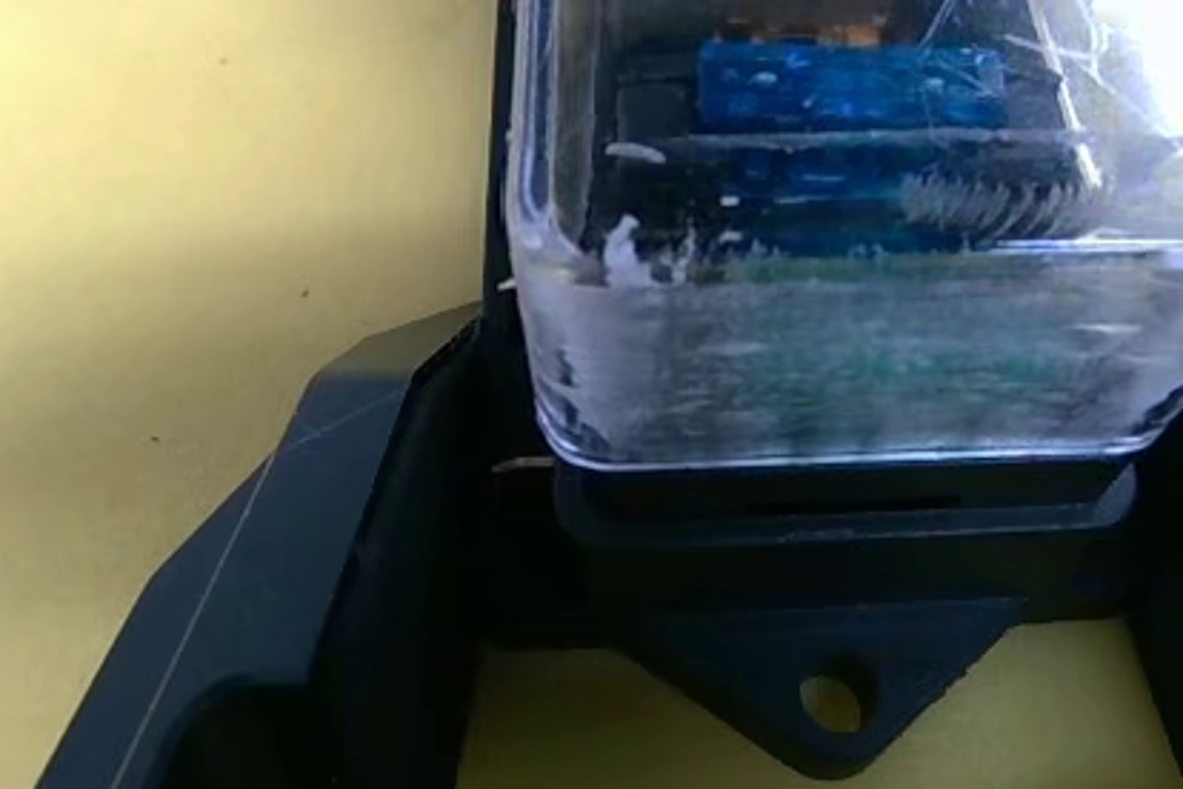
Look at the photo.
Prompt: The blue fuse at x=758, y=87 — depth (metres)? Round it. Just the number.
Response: 0.06

